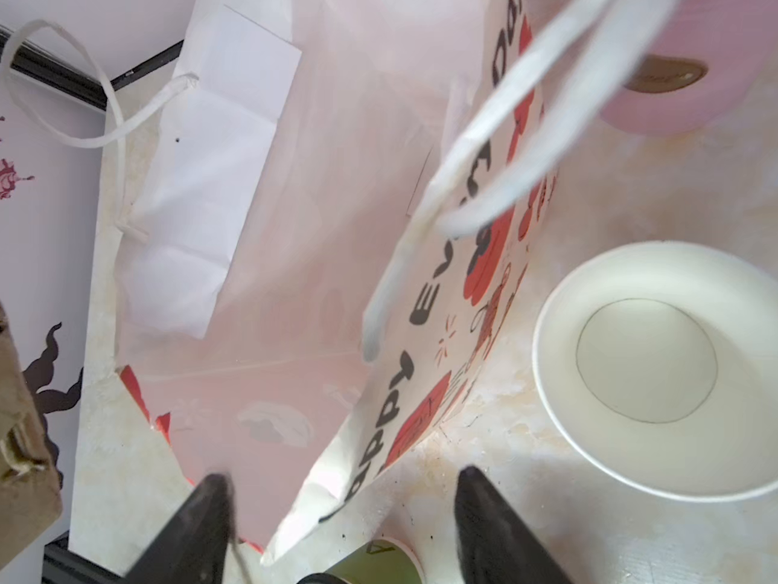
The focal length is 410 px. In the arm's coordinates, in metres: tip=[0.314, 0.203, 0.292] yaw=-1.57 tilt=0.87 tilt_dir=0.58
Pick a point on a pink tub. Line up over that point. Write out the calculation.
Pink tub: pixel (706, 61)
Where the gripper would land: (524, 396)
Offset right in the picture: about 0.121 m
Offset up in the picture: about 0.172 m
Picture right, in the arm's axes = (cos(yaw), sin(yaw)) = (cos(-1.57), sin(-1.57)) = (0.001, -1.000)
Picture up, in the arm's axes = (-sin(yaw), cos(yaw)) = (1.000, 0.001)
Move = offset right * picture right + offset up * picture up = 0.121 * (0.001, -1.000) + 0.172 * (1.000, 0.001) = (0.172, -0.121) m
Target = tip + move = (0.314, 0.203) + (0.172, -0.121) = (0.486, 0.082) m
Distance to move = sqrt(0.172^2 + (-0.121)^2) = 0.210 m
Lined up to begin with (within 0.02 m)? 0.210 >= 0.02, so no
